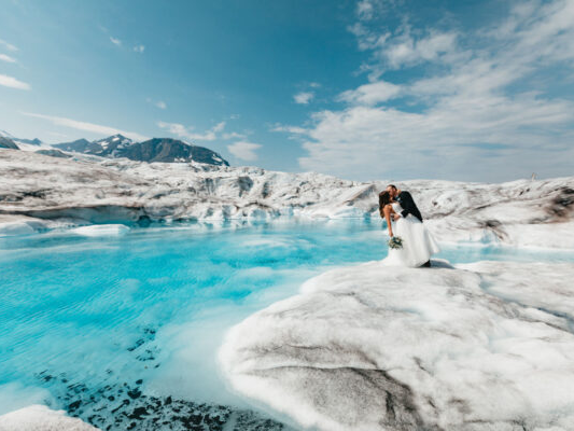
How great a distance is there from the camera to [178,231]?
92.4 ft

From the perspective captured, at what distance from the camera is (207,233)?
2728 centimetres

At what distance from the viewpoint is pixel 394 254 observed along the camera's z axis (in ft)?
24.9

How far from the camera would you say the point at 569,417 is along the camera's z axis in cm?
222

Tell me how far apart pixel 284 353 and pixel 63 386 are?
3.64m

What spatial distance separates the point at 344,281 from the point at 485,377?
161 inches

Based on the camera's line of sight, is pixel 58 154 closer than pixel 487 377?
No

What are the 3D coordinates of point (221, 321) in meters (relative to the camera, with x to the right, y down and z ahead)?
(-1.72, 2.80, 6.70)

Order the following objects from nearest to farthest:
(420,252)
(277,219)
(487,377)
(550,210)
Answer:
(487,377), (420,252), (550,210), (277,219)

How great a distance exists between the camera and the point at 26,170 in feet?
96.7

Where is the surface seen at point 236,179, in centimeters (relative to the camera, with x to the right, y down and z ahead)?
(-1332, -951, 6737)

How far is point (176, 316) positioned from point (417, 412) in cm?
652

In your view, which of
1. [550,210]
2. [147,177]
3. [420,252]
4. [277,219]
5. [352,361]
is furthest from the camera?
[147,177]

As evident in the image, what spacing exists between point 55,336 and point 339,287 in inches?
267

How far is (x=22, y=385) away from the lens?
4.26 meters

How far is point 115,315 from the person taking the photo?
290 inches

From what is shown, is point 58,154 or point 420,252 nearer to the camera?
point 420,252

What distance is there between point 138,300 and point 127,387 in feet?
17.0

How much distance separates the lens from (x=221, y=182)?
65232 millimetres

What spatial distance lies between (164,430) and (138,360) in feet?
7.68

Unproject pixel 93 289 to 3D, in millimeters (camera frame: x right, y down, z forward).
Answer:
(-7164, 2742, 9579)

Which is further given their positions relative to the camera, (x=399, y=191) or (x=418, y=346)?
(x=399, y=191)

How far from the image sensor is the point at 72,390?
13.2 feet
